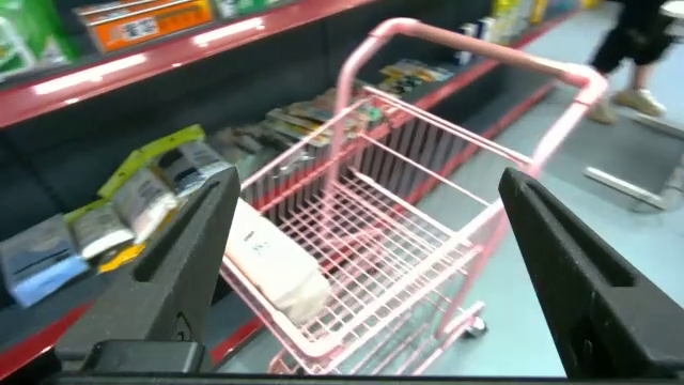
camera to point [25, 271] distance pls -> approximately 0.734 m
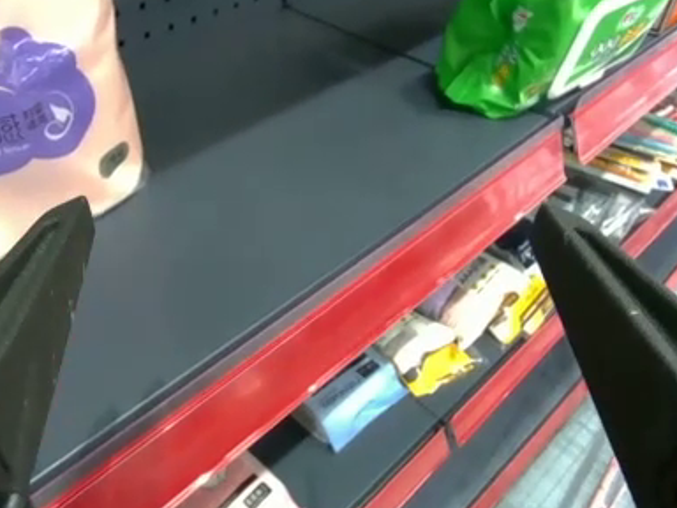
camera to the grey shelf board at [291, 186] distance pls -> approximately 0.365 m
